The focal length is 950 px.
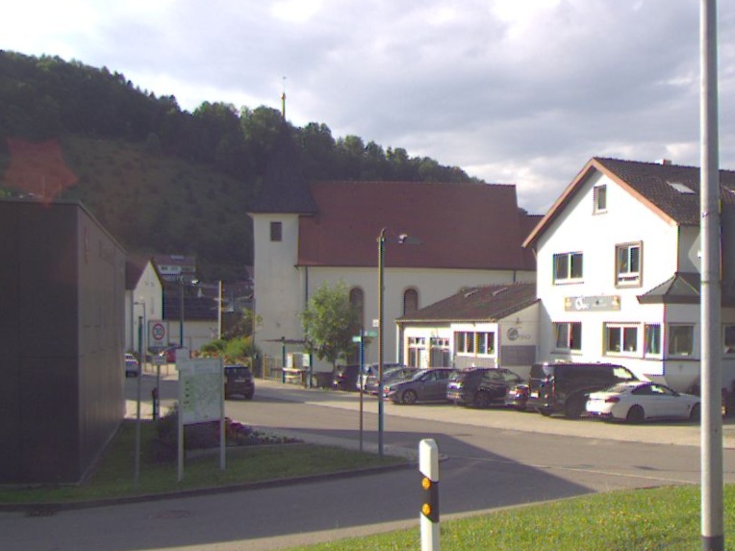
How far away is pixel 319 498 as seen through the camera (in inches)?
613

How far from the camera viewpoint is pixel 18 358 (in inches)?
778

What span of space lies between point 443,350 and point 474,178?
2440 cm

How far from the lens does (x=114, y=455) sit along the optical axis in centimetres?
2290

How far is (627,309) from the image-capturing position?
38135 millimetres

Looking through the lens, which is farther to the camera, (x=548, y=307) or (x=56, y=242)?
(x=548, y=307)

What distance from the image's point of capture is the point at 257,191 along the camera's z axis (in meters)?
71.4

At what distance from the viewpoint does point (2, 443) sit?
19657mm

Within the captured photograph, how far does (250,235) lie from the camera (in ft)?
234

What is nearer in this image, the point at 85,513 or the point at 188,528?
the point at 188,528

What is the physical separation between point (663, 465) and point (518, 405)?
1989cm

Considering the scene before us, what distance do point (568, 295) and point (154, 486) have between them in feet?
91.9

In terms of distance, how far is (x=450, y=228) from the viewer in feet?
230

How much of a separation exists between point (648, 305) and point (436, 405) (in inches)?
349

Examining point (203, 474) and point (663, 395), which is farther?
point (663, 395)

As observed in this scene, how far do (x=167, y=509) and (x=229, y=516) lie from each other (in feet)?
5.37

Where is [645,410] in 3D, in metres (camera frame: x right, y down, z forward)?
(9.64, 4.45, 32.15)

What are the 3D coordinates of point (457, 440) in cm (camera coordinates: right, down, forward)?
(226, 398, 2337)

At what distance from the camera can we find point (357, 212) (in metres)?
71.2

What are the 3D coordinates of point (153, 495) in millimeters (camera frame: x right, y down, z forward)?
(-3835, 3805, 16975)

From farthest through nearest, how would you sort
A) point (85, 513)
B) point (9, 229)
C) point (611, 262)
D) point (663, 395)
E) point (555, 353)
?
point (555, 353) → point (611, 262) → point (663, 395) → point (9, 229) → point (85, 513)

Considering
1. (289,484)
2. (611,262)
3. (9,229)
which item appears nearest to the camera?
(289,484)

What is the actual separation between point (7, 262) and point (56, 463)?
4.08 m
